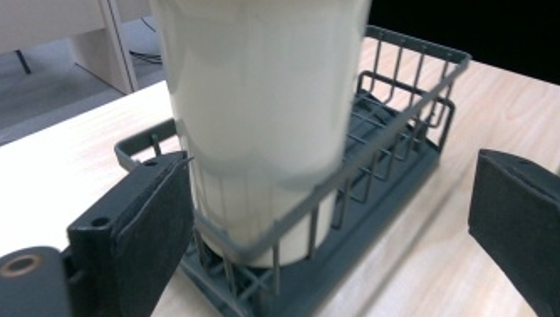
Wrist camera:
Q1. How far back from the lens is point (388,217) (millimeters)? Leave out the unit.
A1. 259

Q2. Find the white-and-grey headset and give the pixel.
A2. no white-and-grey headset visible

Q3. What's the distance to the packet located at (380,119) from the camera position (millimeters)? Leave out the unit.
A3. not in this picture

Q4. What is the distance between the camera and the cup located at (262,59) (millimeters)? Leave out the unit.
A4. 119

